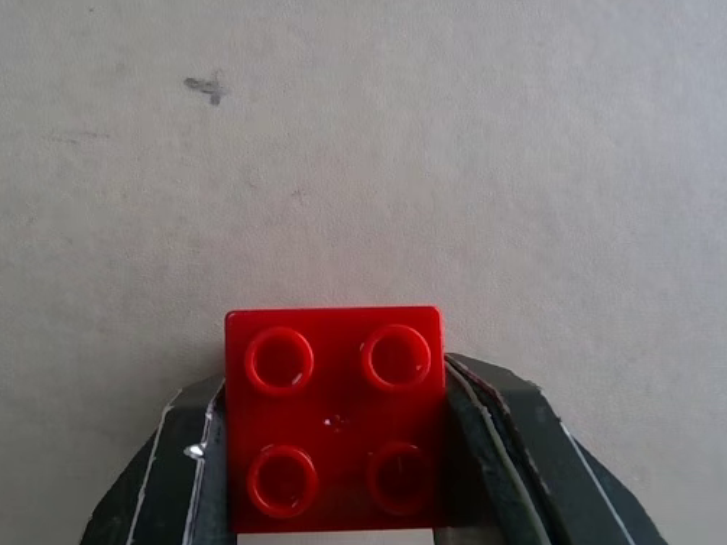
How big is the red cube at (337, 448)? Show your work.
Actual size ≈ 3.1 cm
Edge pixels: (334, 309), (339, 531)
Size in pixels = √((339 - 334)² + (531 - 309)²) = 222 px
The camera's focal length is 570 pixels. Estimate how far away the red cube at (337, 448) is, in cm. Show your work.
Distance from the camera = focal length · actual size / size in pixels = 570 · 3.1 / 222 = 8.0 cm
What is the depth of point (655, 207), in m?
0.12
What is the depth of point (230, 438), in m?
0.08
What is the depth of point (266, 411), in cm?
8.0
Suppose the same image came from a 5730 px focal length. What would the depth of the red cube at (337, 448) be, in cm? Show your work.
Distance from the camera = focal length · actual size / size in pixels = 5730 · 3.1 / 222 = 80.0 cm
